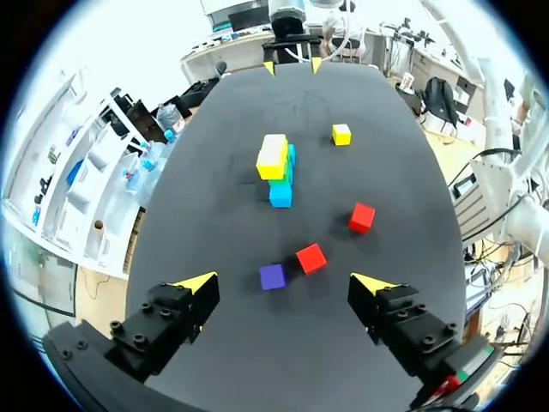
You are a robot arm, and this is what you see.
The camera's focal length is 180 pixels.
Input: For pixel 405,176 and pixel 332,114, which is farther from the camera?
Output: Pixel 332,114 sits farther back.
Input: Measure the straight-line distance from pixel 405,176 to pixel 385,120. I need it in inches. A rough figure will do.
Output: It's about 7 inches.
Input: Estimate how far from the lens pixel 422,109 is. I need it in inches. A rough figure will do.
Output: 47 inches, roughly.
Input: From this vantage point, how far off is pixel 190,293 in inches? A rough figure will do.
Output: Close to 3 inches.
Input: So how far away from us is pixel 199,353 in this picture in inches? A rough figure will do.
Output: Looks like 8 inches.
